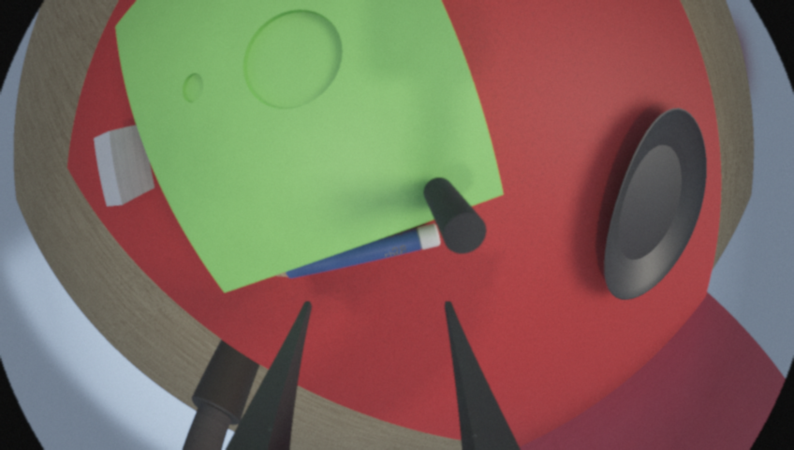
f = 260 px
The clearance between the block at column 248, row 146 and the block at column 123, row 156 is 3 cm.
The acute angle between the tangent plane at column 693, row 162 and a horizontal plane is 28 degrees.
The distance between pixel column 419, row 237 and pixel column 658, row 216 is 26 cm.
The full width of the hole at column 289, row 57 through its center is 5 cm.
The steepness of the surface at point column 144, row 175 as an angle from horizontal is 90 degrees.
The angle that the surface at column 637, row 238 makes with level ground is 0 degrees.
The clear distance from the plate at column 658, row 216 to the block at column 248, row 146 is 11 cm.
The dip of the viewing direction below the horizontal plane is 65 degrees.
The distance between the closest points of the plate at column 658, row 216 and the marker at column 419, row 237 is 13 cm.
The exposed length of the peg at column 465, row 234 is 4 cm.
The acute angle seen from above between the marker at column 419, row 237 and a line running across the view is 14 degrees.
